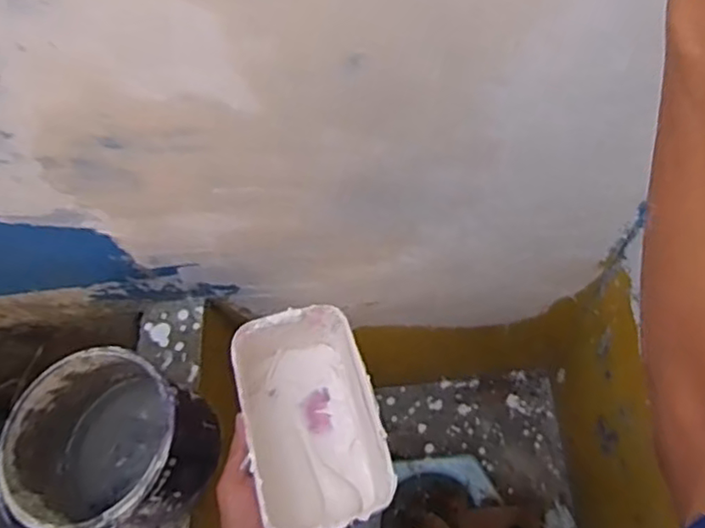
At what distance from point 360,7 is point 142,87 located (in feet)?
0.683

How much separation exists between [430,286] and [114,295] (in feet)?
1.562

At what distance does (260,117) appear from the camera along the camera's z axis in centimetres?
55.0

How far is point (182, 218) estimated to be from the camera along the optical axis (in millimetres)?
752

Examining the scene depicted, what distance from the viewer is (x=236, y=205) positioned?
2.390 ft

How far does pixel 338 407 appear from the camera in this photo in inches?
25.50

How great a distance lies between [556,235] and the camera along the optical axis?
32.63 inches

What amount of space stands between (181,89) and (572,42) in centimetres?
32.8

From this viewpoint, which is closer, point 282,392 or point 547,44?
point 547,44

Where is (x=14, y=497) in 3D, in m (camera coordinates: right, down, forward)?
(-0.350, 0.238, 0.739)

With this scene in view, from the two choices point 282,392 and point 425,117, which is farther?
point 282,392

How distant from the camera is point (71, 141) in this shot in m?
0.597

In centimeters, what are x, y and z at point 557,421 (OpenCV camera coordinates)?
(52.9, 39.2, 159.9)

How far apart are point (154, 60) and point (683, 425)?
449 mm

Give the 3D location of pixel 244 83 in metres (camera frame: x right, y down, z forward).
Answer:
(-0.088, -0.152, 0.509)

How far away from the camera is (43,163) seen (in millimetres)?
630

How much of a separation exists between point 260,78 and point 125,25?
0.346 ft

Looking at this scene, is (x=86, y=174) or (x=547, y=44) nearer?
(x=547, y=44)

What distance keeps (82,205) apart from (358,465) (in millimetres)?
405

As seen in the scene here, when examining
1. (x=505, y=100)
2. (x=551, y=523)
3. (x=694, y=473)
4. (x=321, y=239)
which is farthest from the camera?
(x=551, y=523)

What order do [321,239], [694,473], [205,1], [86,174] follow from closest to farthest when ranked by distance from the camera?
[694,473] < [205,1] < [86,174] < [321,239]

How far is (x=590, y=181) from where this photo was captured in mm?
708

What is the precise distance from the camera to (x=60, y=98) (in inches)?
21.39
